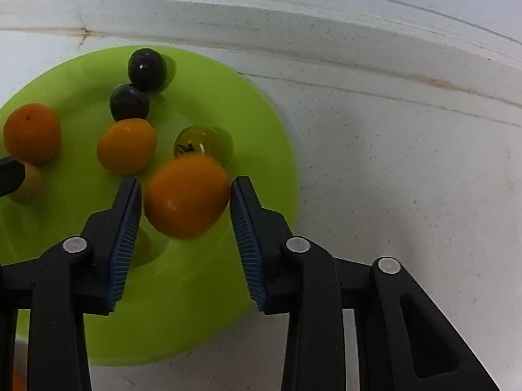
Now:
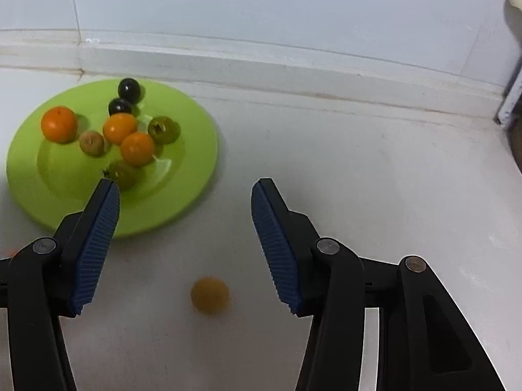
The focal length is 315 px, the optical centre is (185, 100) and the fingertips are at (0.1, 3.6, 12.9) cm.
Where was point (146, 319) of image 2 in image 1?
out of view
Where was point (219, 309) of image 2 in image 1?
out of view
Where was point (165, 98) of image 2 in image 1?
[208, 80]
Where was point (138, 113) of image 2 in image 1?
[163, 110]
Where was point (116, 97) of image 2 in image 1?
[126, 83]
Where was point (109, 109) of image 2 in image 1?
[111, 107]
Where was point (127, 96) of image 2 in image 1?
[144, 81]
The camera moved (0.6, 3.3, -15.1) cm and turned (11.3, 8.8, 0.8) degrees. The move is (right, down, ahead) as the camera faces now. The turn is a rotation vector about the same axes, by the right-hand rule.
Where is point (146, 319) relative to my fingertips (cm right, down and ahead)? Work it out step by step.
Same point in image 1: out of view, so can't triangulate
Depth by eye ~ 18.6 cm
Right of the camera ~ -2.8 cm
Down from the camera ~ 15.8 cm
From the fingertips = (right, down, depth) - fingertips = (-2.8, 15.8, 18.6) - (0.1, 3.6, 12.9) = (-2.9, 12.2, 5.7) cm
Between the fingers? no
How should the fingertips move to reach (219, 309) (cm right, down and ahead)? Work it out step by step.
Same point in image 1: out of view, so can't triangulate
Depth by eye ~ 18.3 cm
Right of the camera ~ 2.4 cm
Down from the camera ~ 14.5 cm
From the fingertips = (right, down, depth) - fingertips = (2.4, 14.5, 18.3) - (0.1, 3.6, 12.9) = (2.3, 10.9, 5.4) cm
Between the fingers? no
